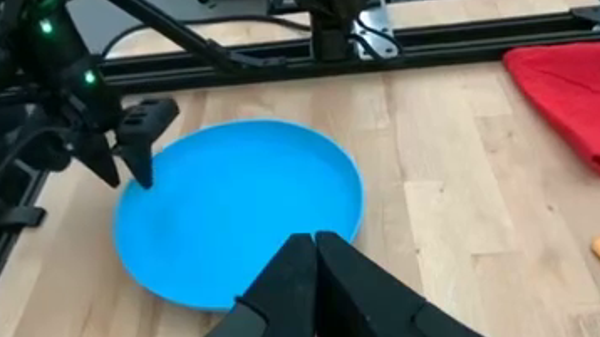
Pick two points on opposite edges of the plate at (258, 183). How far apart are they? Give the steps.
Physical span: about 24.3 cm
Edges: (126, 268), (339, 148)
Span in pixels = sqrt((339 - 126)^2 + (268 - 148)^2) = 244 px
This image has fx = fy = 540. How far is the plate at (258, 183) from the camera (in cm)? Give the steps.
Distance from the camera = focal length * physical span / span in pixels = 540 * 24.3 / 244 = 53.8 cm
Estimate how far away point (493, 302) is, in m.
0.445
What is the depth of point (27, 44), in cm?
45.7
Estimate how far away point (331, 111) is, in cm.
66.2
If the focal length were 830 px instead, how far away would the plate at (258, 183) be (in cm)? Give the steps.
Distance from the camera = focal length * physical span / span in pixels = 830 * 24.3 / 244 = 82.7 cm
